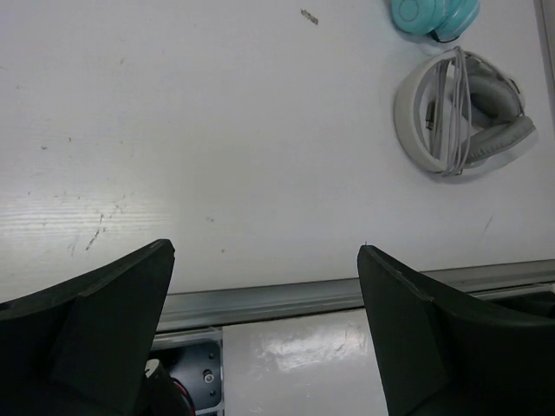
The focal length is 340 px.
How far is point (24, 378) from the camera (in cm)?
6.4
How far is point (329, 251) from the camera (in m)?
0.463
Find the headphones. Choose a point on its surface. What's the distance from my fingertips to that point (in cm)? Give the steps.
Where the fingertips would meet: at (263, 249), depth ≈ 14.9 cm
Headphones: at (442, 19), depth ≈ 52.3 cm
Ahead = object depth - fingertip depth = 52.3 - 14.9 = 37.4 cm
Right of the fingertips ≈ 26.2 cm
Down from the fingertips ≈ -31.4 cm
Distance = √(ahead² + right² + down²) = √(37.4² + 26.2² + (-31.4)²) = 55.4 cm
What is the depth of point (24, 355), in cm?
6.3
